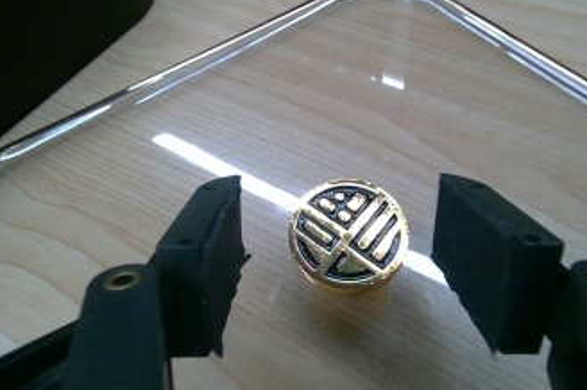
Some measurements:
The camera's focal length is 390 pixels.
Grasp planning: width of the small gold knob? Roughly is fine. 3 cm
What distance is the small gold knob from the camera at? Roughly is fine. 11 cm
